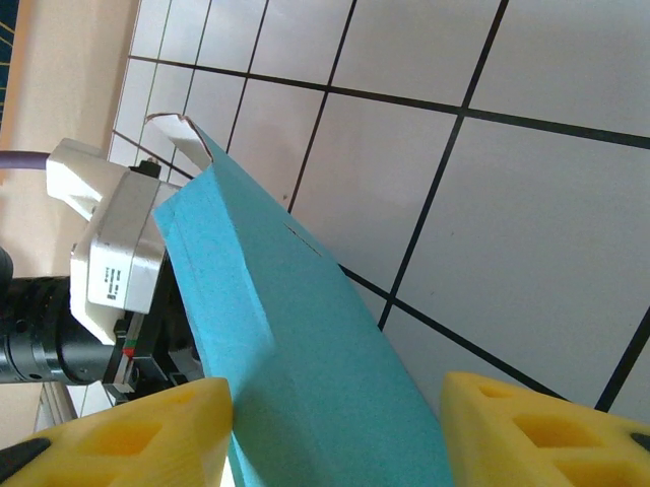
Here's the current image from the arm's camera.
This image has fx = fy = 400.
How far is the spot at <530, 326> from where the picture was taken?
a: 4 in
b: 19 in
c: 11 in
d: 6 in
d

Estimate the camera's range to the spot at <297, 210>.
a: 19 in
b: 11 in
b

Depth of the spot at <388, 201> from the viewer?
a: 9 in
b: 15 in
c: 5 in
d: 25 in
a

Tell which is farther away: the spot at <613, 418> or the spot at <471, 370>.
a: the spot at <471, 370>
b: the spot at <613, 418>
a

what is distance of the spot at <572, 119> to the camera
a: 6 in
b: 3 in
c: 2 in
a

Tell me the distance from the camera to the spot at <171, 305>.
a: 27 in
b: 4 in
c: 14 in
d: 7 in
d

